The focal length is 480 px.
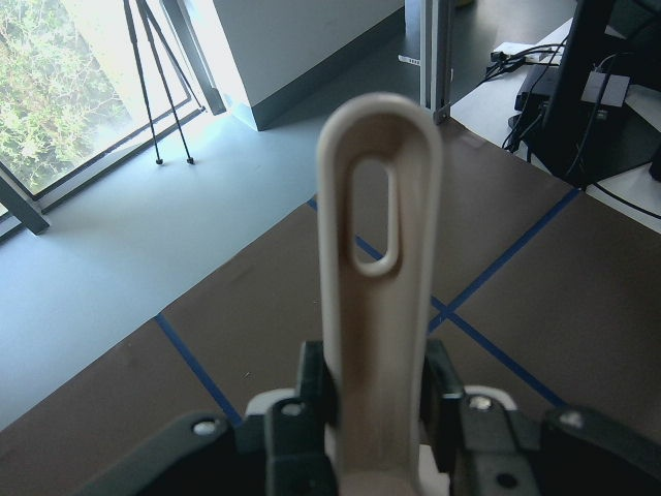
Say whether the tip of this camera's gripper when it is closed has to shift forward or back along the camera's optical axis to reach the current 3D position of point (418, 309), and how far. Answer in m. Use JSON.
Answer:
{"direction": "back", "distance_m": 0.023}

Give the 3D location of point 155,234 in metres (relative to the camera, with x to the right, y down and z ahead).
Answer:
(-0.638, -0.043, 1.682)

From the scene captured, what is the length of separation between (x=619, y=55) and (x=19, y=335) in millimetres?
1751

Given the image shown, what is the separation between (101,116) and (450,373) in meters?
2.01

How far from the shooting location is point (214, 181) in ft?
5.85

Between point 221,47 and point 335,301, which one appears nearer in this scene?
point 335,301

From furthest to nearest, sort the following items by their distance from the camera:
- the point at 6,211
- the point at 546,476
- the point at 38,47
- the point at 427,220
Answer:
1. the point at 6,211
2. the point at 38,47
3. the point at 427,220
4. the point at 546,476

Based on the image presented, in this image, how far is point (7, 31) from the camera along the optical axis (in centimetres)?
148.7

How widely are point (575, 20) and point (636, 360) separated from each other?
1.256ft

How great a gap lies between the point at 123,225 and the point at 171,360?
1.35m

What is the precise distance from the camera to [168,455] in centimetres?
9.5

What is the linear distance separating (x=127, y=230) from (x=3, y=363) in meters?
0.56

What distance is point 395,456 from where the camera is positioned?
0.16 m

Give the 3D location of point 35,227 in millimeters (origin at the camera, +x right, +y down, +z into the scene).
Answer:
(-1122, -69, 1782)

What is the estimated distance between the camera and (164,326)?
55.6cm

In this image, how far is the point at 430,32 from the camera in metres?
0.57

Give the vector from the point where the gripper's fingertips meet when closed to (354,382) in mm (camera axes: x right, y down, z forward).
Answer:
(-6, 5, -4)

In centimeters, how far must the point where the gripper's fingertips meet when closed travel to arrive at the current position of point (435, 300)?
37.6

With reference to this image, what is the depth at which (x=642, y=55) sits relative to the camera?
61.4 centimetres

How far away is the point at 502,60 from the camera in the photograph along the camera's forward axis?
839 millimetres

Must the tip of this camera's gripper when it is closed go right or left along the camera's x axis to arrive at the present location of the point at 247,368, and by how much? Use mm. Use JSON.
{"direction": "left", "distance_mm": 108}

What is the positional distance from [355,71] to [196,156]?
746mm

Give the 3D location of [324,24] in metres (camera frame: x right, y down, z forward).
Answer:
(-0.052, -0.834, 1.812)

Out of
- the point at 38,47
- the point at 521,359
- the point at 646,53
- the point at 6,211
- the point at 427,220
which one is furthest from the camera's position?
the point at 6,211

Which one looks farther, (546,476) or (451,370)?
(451,370)

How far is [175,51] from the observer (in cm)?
181.8
